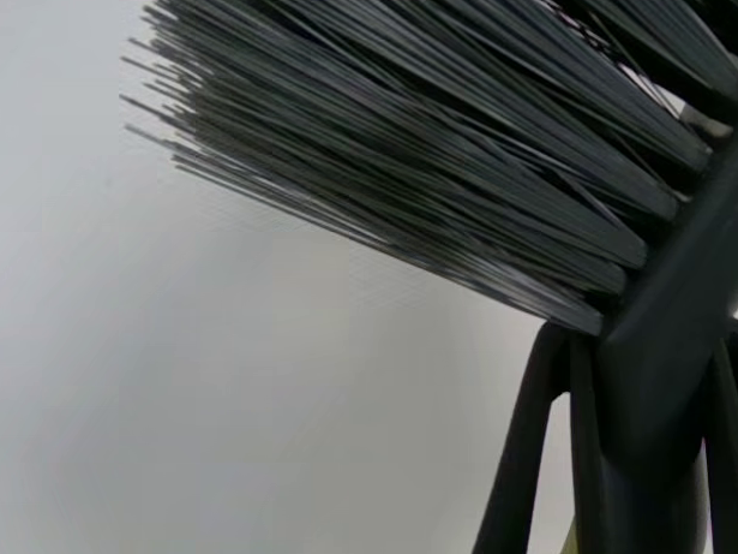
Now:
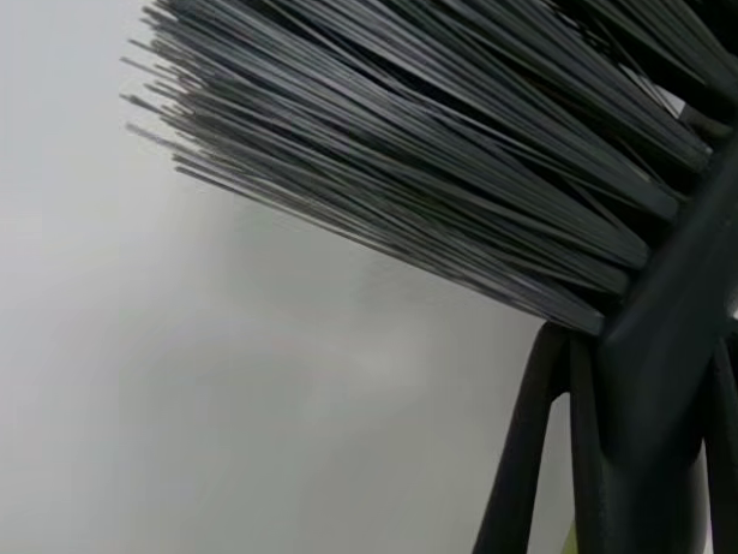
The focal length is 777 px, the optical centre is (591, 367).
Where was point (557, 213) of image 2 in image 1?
moved
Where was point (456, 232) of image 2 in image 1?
on the gripper
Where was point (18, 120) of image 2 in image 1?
out of view
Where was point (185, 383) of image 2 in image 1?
out of view
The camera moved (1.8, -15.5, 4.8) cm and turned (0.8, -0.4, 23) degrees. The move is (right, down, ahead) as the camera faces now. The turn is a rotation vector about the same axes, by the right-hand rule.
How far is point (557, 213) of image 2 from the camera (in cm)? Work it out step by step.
In image 1: it moved, so can't triangulate
Depth ≈ 11.0 cm
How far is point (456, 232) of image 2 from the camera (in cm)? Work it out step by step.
In image 1: it moves with the camera, so can't triangulate
Depth ≈ 11.0 cm
